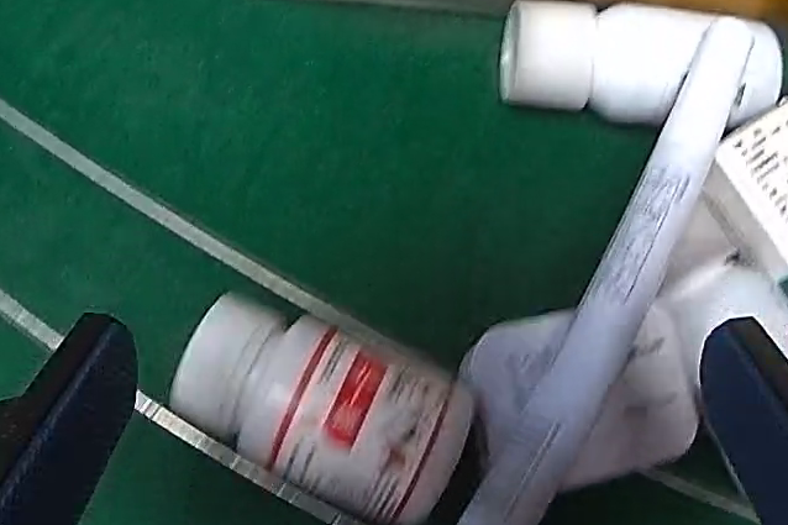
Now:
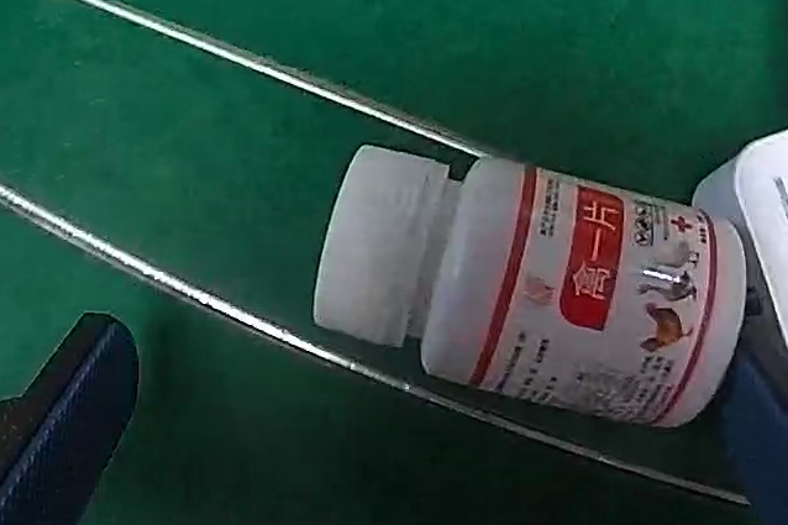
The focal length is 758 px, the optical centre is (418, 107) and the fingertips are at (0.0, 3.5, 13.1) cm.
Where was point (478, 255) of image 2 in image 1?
[277, 387]
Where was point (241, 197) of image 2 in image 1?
[139, 314]
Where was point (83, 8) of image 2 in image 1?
[42, 152]
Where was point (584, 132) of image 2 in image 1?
[398, 298]
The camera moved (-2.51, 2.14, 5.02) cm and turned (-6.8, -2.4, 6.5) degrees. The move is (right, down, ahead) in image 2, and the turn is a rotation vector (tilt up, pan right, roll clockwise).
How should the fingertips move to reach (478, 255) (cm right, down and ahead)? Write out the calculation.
In image 1: (277, 387)
Lens distortion: large, but it mostly cancels out here
With the camera's turn undone = (277, 387) rotated by (6.8, 2.4, -6.5) degrees = (340, 299)
Shift in x = 340 - 478 = -138 px
Pixels from centre = 340 - 418 = -78 px
Depth = (focal length · move right - pixels from centre · move ahead) / shift = (758 · (-2.51) - (-78) · 5.02) / (-138) = (-1902.58 - (-391.56)) / (-138) = -1511.02 / (-138) = 10.9 cm
Right of the camera = (x - centre x) · depth / focal length = (478 - 418) · 10.9 / 758 = 0.9 cm
Down from the camera = (y - centre y) · depth / focal length = (255 - 107) · 10.9 / 758 = 2.1 cm
From the fingertips = (right, down, depth) - fingertips = (0.9, 2.1, 10.9) - (0.0, 3.5, 13.1) = (0.9, -1.4, -2.2) cm
Between the fingers? no
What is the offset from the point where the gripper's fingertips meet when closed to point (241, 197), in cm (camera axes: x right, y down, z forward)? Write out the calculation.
In image 1: (139, 314)
Lens distortion: too large to triangulate
Estimated depth ≈ 13.7 cm
Right of the camera = (x - centre x) · depth / focal length = (241 - 418) · 13.7 / 758 = -3.2 cm
Down from the camera = (y - centre y) · depth / focal length = (197 - 107) · 13.7 / 758 = 1.6 cm
From the fingertips = (right, down, depth) - fingertips = (-3.2, 1.6, 13.7) - (0.0, 3.5, 13.1) = (-3.2, -1.9, 0.6) cm
Between the fingers? maybe
